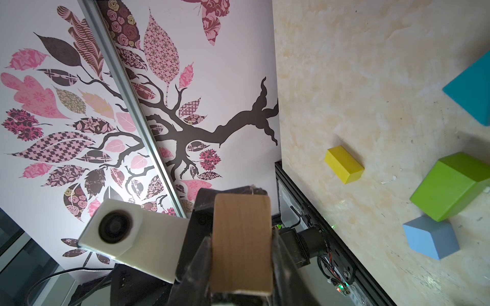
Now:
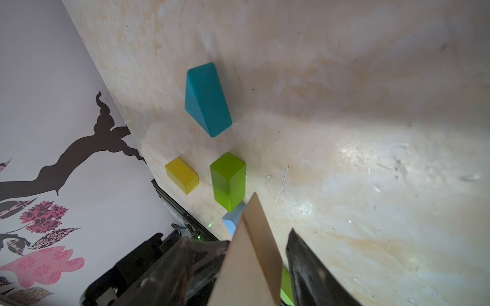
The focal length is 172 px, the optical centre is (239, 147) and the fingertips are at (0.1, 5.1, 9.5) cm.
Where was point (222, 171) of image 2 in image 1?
[466, 171]
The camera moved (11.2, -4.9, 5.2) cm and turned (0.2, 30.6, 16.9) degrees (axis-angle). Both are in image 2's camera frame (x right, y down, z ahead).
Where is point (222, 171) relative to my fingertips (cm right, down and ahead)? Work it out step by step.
Same point in image 1: (466, 171)
Lens distortion: small
With the camera's turn undone = (466, 171) rotated by (-0.2, -30.6, -16.9) degrees = (308, 130)
Disparity in x = 308 − 222 = 86 px
Pixels from centre = 308 − 239 = 69 px
Depth = (focal length × move right − pixels from centre × move ahead) / disparity = (172 × 11.2 − 69 × 5.2) / 86 = (1926.4 − 358.8) / 86 = 1567.6 / 86 = 18.2 cm
Right of the camera ≈ -1.8 cm
Down from the camera ≈ 2.4 cm
Offset = (right, down, depth) − fingertips = (-1.8, 2.4, 18.2) − (0.1, 5.1, 9.5) = (-1.9, -2.7, 8.7) cm
Between the fingers? no
